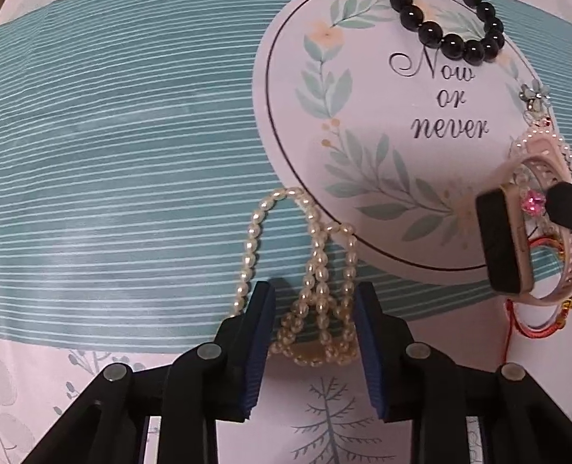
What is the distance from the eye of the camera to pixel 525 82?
16.1 cm

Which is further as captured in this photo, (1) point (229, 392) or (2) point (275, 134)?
(2) point (275, 134)

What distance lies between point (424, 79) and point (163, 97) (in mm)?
142

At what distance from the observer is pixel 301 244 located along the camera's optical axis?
0.139m

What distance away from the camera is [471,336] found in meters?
0.137

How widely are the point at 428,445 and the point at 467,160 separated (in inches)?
5.72

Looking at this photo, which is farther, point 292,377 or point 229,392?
point 292,377

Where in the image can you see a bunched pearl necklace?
(319, 272)

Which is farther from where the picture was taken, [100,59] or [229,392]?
[100,59]

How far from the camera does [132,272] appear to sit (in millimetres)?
133

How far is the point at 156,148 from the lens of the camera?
0.460 feet

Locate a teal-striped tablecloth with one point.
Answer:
(115, 136)

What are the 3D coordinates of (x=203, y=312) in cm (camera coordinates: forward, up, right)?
(13.3, -3.5, -3.6)

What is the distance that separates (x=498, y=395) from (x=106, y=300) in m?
0.153

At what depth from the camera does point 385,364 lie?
8.0 cm

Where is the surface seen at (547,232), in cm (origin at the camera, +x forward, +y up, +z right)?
(14.4, -0.4, 15.4)

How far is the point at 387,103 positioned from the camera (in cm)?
15.0

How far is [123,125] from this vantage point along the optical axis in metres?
0.141
